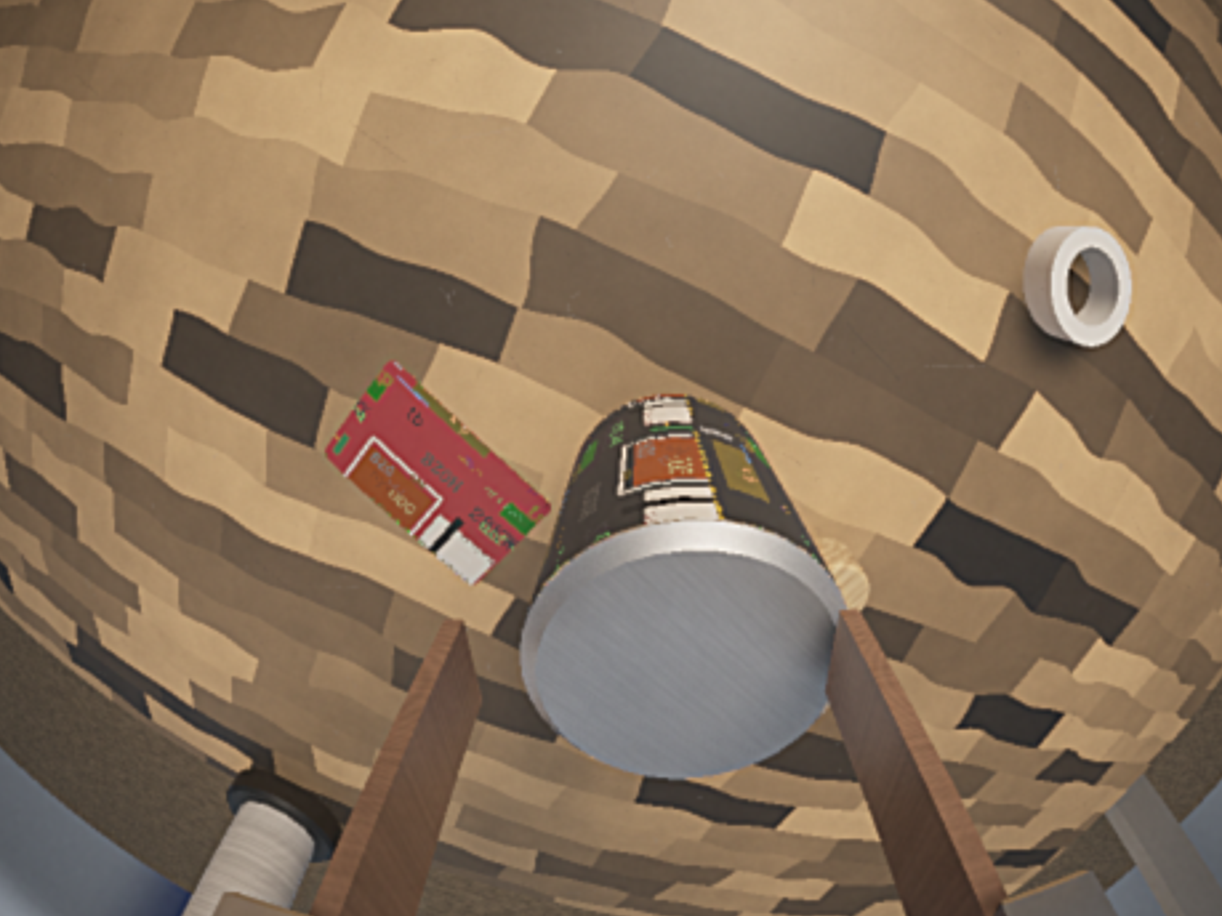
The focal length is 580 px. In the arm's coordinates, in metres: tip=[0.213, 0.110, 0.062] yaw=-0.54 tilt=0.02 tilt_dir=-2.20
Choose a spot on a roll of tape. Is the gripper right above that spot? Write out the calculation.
Roll of tape: pixel (1100, 291)
Where the gripper would land: (652, 653)
Error right in the image ~ 0.192 m
Error up in the image ~ 0.077 m
Image right, in the arm's axes = (cos(yaw), sin(yaw)) = (cos(-0.54), sin(-0.54)) = (0.858, -0.514)
Image up, in the arm's axes = (-sin(yaw), cos(yaw)) = (0.514, 0.858)
Move = error right * image right + error up * image up = 0.192 * (0.858, -0.514) + 0.077 * (0.514, 0.858) = (0.204, -0.033) m
Target = tip + move = (0.213, 0.110) + (0.204, -0.033) = (0.417, 0.077) m
Length of the move = sqrt(0.204**2 + (-0.033)**2) = 0.207 m
Lined up (within 0.02 m)? 0.207 >= 0.02, so no
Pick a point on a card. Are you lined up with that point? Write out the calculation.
Card: pixel (435, 475)
Where the gripper would land: (652, 653)
Error right in the image ~ -0.084 m
Error up in the image ~ -0.002 m
Image right, in the arm's axes = (cos(yaw), sin(yaw)) = (cos(-0.54), sin(-0.54)) = (0.858, -0.514)
Image up, in the arm's axes = (-sin(yaw), cos(yaw)) = (0.514, 0.858)
Move = error right * image right + error up * image up = -0.084 * (0.858, -0.514) + (-0.002) * (0.514, 0.858) = (-0.073, 0.041) m
Target = tip + move = (0.213, 0.110) + (-0.073, 0.041) = (0.140, 0.151) m
Length of the move = sqrt((-0.073)**2 + 0.041**2) = 0.084 m
Lined up (within 0.02 m)? 0.084 >= 0.02, so no
